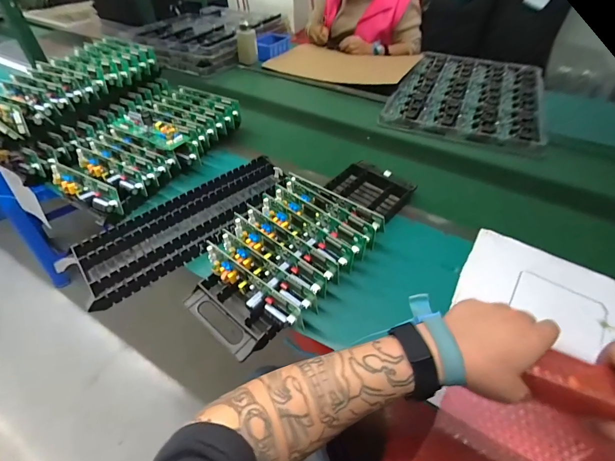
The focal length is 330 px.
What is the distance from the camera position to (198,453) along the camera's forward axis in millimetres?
257

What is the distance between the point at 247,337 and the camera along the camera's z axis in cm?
45.8

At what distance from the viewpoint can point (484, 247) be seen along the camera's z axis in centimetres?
63.7

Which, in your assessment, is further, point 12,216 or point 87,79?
point 12,216

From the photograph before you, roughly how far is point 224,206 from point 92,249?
23.8cm

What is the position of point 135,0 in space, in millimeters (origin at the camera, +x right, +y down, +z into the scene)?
(-660, -880, 1275)

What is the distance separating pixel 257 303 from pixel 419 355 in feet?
0.745

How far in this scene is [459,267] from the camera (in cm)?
54.1

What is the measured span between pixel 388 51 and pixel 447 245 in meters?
1.060

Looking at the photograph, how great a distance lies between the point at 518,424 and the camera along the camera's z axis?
0.376 meters

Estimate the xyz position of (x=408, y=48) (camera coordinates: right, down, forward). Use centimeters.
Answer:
(40.4, -72.8, 133.4)

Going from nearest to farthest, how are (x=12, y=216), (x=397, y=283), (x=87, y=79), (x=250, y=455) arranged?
(x=250, y=455), (x=397, y=283), (x=87, y=79), (x=12, y=216)

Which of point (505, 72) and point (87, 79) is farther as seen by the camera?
point (505, 72)

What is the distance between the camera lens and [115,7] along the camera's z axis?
52.67 inches

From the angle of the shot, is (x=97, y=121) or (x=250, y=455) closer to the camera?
(x=250, y=455)

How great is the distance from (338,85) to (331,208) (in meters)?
0.676

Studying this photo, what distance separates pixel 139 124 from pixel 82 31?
3.685 feet

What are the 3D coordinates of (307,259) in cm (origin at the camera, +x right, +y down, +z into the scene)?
(0.0, 4.3, 50.2)

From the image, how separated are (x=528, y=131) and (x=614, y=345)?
0.673m

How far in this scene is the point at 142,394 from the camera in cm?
110.3

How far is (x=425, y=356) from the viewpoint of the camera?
0.301 m

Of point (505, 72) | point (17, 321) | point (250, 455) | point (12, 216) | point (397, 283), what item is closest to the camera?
point (250, 455)

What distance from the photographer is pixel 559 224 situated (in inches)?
30.26
